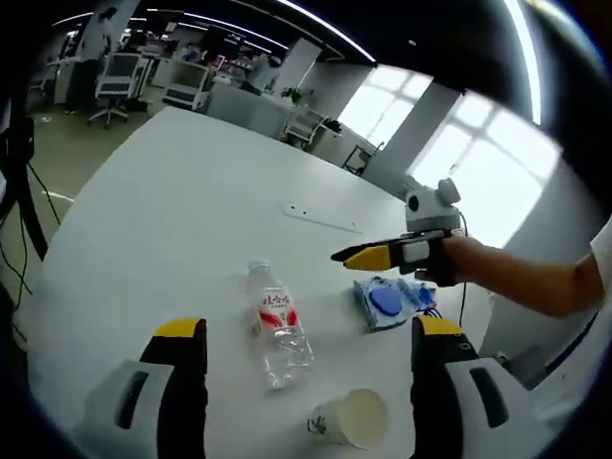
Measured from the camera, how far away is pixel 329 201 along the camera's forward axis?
689 mm

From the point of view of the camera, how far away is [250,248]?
0.345 metres

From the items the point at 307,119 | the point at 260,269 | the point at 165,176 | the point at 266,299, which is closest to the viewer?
the point at 266,299

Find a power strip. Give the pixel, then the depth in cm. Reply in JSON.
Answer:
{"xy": [324, 219], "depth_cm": 57.1}

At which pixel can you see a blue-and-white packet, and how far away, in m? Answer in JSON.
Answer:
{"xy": [388, 302], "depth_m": 0.411}

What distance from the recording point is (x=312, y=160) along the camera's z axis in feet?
3.298

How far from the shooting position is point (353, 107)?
389.8 cm

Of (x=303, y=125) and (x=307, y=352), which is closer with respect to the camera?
(x=307, y=352)

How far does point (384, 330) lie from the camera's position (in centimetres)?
35.4

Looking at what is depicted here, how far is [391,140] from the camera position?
2.949 m

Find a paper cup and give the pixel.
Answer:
(352,417)

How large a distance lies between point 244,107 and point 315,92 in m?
5.478

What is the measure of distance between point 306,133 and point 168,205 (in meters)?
3.179

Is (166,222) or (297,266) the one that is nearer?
(166,222)

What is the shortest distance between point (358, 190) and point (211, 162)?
731 millimetres

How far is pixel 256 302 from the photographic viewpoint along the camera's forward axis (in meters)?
0.228

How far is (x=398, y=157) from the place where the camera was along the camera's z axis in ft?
9.242

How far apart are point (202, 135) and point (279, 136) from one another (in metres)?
0.548

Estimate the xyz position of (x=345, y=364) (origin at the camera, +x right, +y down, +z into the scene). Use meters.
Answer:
(0.058, 0.200, 0.259)

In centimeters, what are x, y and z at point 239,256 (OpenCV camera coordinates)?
(-10.5, 4.2, 31.8)
